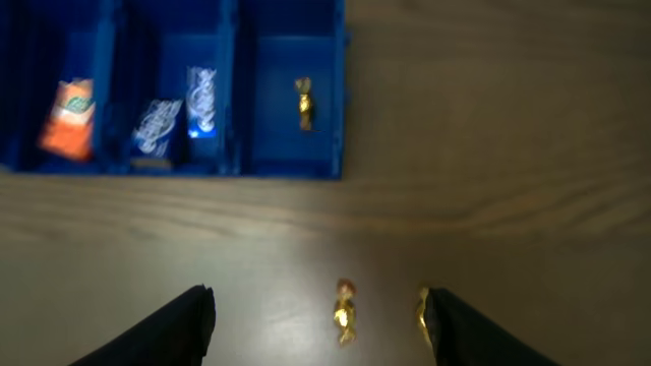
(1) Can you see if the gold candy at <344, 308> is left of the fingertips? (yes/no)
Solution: No
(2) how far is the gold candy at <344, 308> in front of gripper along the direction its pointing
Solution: Something like 15.6 centimeters.
